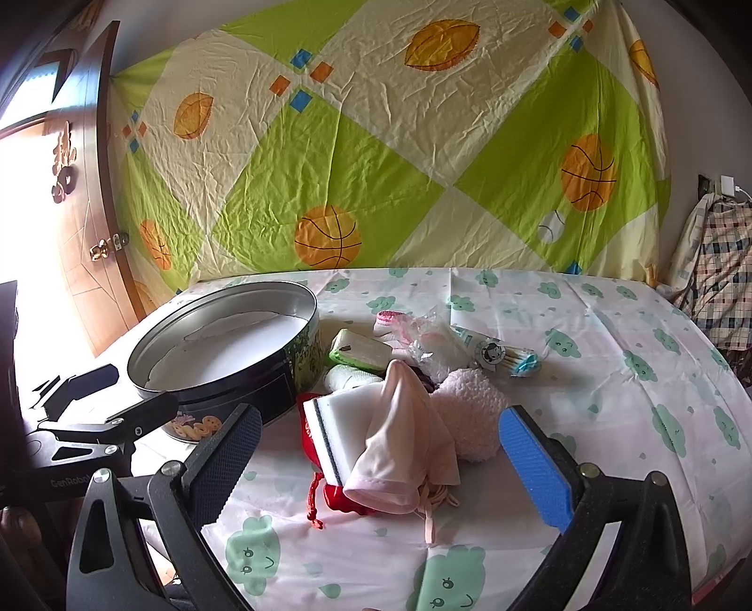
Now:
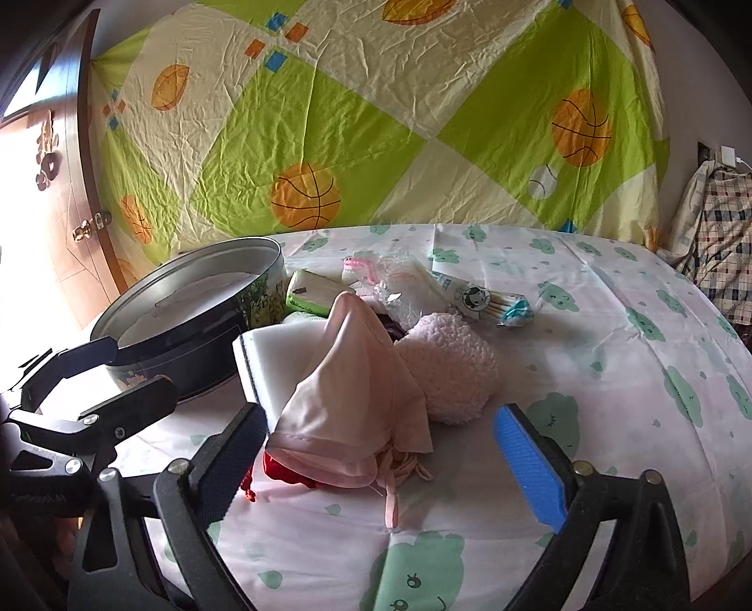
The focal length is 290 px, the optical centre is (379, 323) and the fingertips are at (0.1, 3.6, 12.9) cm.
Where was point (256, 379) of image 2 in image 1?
[331, 437]
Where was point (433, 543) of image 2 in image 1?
[461, 554]
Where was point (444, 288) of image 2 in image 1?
[466, 344]
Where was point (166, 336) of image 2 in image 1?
[217, 384]
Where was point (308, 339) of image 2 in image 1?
[370, 402]
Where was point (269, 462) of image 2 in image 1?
[332, 496]
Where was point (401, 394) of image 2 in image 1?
[436, 440]
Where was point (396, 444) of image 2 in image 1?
[431, 479]
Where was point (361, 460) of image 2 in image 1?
[409, 493]
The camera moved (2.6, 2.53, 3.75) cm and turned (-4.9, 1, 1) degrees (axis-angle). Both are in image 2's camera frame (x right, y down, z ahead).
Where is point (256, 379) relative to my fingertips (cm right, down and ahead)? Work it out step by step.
Match in image 1: (331, 437)
Lens distortion: too large to triangulate
Depth ≈ 12.2 cm
Right of the camera ≈ -5.6 cm
Down from the camera ≈ 2.5 cm
Offset = (right, down, depth) - fingertips = (-5.6, 2.5, 12.2) - (0.1, 3.6, 12.9) = (-5.7, -1.1, -0.7) cm
Is that point where the fingertips would close? no
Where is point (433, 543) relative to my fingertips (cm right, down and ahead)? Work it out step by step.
Match in image 1: (461, 554)
Lens distortion: too large to triangulate
Depth ≈ 11.3 cm
Right of the camera ≈ 2.7 cm
Down from the camera ≈ 11.1 cm
Offset = (right, down, depth) - fingertips = (2.7, 11.1, 11.3) - (0.1, 3.6, 12.9) = (2.6, 7.5, -1.6) cm
Is that point where the fingertips would close? no
